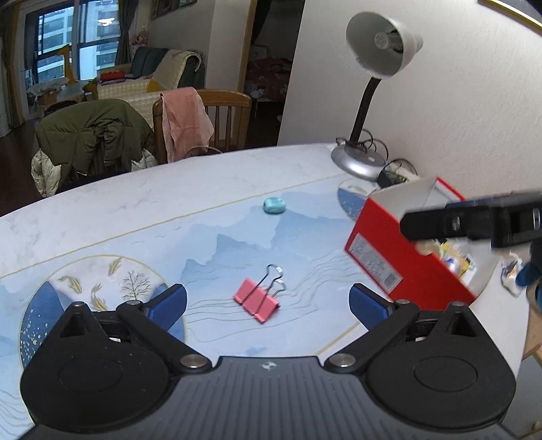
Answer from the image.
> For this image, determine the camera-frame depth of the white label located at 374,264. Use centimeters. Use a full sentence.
The distance between the lens and the white label located at 374,264 is 34.8cm.
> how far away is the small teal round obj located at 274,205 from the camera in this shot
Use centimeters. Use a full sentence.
The camera is separated from the small teal round obj located at 274,205 by 43.2cm.
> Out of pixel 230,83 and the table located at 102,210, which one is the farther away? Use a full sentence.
From the camera's viewpoint, the farther of pixel 230,83 and the table located at 102,210 is pixel 230,83.
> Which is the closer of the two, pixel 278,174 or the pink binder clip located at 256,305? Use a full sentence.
In this photo, of pixel 278,174 and the pink binder clip located at 256,305, the one closer to the camera is the pink binder clip located at 256,305.
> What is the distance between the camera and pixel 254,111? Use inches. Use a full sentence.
Measured from the camera, pixel 254,111 is 123.2in away.
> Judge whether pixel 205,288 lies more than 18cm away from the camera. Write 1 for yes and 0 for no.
1
